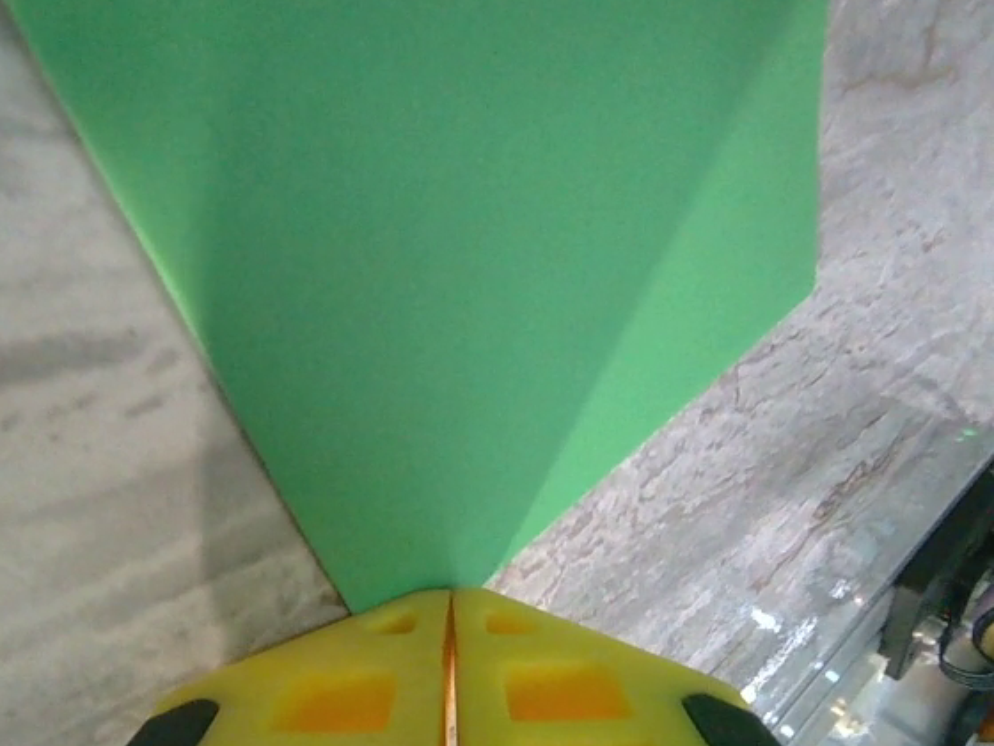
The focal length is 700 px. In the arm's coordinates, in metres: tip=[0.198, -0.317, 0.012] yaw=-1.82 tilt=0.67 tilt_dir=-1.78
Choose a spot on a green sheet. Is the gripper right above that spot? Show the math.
Green sheet: pixel (467, 199)
Spot straight below the gripper: (441, 624)
Error right in the picture ≈ 0.003 m
Error up in the picture ≈ 0.057 m
Picture right, in the arm's axes = (cos(yaw), sin(yaw)) = (cos(-1.82), sin(-1.82)) = (-0.247, -0.969)
Picture up, in the arm's axes = (-sin(yaw), cos(yaw)) = (0.969, -0.247)
Move = error right · picture right + error up · picture up = 0.003 · (-0.247, -0.969) + 0.057 · (0.969, -0.247) = (0.054, -0.017) m
Goal = tip + move = (0.198, -0.317) + (0.054, -0.017) = (0.252, -0.334) m
Distance to move = √(0.054² + (-0.017)²) = 0.057 m
Lined up (within 0.02 m)? 0.057 ≥ 0.02, so no
